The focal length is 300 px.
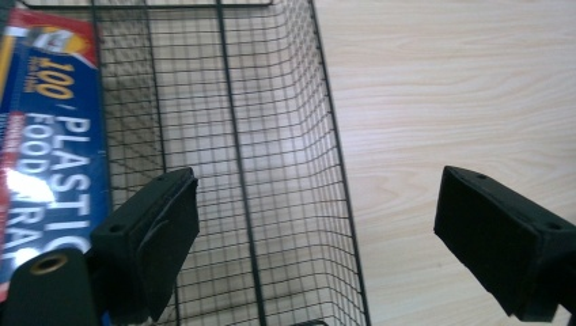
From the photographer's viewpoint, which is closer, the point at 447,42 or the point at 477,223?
the point at 477,223

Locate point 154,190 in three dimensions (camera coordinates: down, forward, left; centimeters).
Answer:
(0.8, 8.0, 3.7)

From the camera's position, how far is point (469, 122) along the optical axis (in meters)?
0.37

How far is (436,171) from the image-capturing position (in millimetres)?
354

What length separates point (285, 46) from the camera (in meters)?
0.34

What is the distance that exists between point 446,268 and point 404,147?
5.81 inches

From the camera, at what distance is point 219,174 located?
0.30 m

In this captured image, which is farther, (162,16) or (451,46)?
(451,46)

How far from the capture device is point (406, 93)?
0.36m

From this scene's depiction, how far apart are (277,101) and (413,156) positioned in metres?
0.17

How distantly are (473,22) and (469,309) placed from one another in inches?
14.50

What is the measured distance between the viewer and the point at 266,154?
31.5 cm

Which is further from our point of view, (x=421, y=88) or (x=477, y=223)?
(x=421, y=88)

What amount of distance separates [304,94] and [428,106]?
0.16 meters

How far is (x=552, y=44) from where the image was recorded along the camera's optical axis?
422 millimetres

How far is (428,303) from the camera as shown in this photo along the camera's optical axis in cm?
32.8

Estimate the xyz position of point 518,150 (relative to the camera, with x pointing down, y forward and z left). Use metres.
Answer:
(-0.017, 0.382, -0.301)

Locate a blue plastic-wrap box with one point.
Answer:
(48,148)
